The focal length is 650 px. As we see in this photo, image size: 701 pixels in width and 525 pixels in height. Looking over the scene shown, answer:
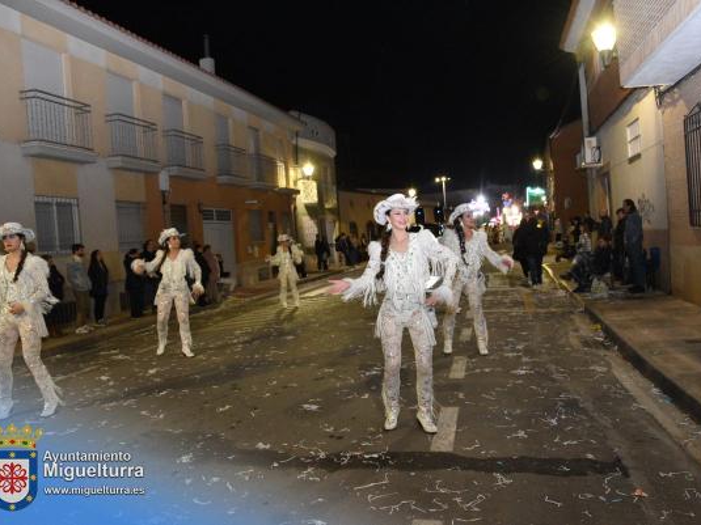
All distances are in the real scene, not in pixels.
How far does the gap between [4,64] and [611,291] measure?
13983mm

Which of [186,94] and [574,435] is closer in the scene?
[574,435]

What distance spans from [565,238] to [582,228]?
27.6ft

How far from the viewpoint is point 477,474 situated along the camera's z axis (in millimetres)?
4392

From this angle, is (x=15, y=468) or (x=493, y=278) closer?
(x=15, y=468)

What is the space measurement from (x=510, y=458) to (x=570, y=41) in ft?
67.5

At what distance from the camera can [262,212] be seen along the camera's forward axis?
2844cm

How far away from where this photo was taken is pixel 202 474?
467 centimetres

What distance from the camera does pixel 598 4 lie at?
56.7ft

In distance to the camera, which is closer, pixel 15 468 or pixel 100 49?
pixel 15 468

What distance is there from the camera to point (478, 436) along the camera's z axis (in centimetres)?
517

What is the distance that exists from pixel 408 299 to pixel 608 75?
13.9 metres

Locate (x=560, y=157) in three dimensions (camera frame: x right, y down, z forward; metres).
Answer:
(12.04, -6.02, 37.36)

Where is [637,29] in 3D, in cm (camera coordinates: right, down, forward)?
(432, -351, 977)

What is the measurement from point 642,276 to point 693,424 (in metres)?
8.08

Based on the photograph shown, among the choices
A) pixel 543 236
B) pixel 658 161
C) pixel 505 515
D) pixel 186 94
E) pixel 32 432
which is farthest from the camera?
pixel 186 94

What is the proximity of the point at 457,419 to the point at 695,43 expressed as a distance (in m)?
6.06

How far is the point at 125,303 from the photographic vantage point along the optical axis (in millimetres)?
17612

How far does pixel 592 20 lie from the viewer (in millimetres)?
18362

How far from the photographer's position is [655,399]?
6.11 metres

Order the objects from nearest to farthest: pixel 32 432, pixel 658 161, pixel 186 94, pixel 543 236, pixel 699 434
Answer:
pixel 699 434
pixel 32 432
pixel 658 161
pixel 543 236
pixel 186 94

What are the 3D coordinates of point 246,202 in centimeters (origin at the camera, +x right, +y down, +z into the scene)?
(-417, -243, 2648)

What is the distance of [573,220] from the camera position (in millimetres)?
22391
